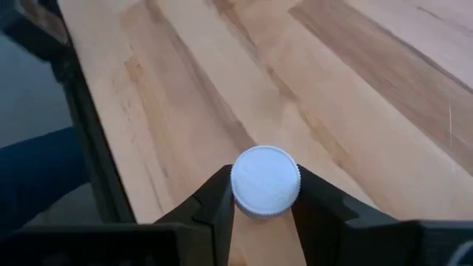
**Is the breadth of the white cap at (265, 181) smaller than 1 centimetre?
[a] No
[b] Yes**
a

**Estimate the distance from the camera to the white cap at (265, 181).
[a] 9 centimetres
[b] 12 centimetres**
a

